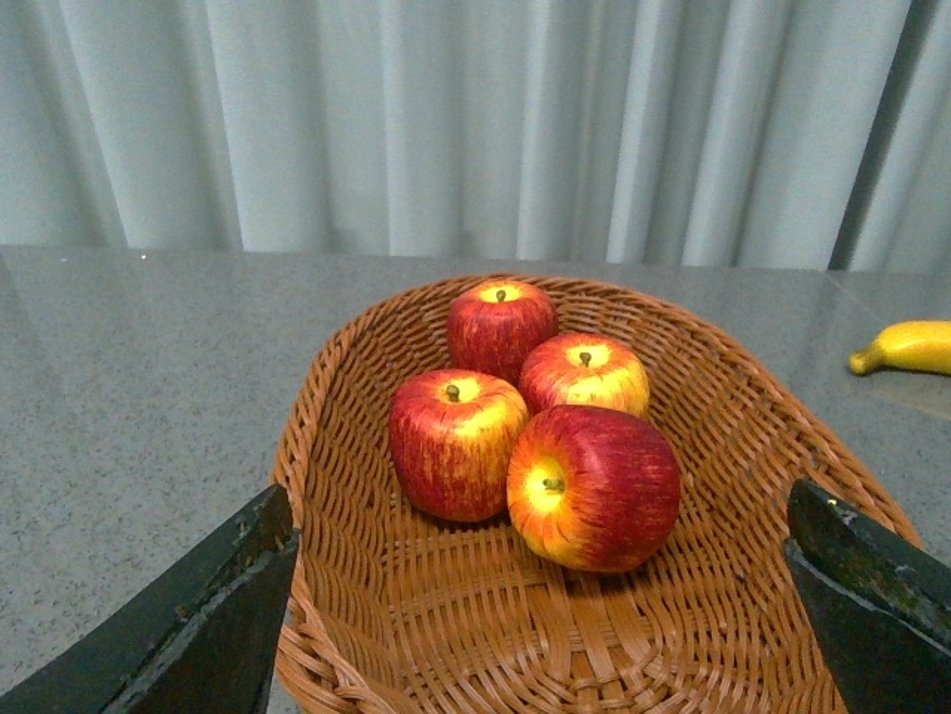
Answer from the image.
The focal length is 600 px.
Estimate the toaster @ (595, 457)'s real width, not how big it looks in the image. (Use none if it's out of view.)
none

